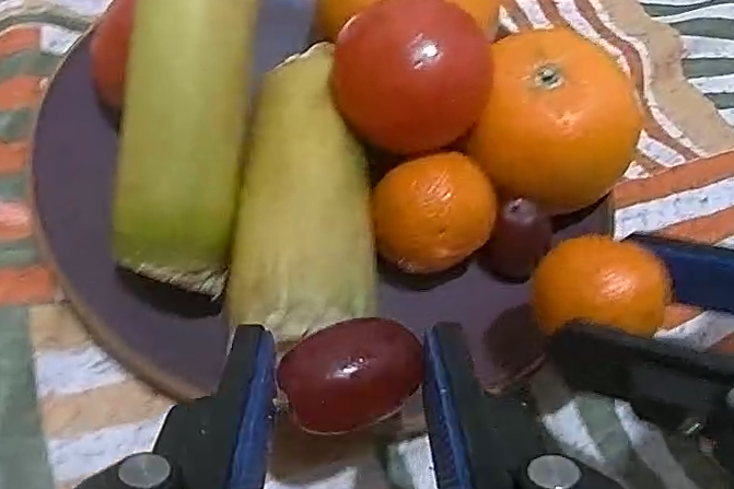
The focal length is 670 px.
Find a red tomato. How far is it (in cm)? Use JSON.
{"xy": [409, 82], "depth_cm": 17.8}
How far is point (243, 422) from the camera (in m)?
0.091
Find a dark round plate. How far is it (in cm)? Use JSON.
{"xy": [166, 335], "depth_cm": 16.9}
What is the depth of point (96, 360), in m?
0.167
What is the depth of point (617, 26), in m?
0.313
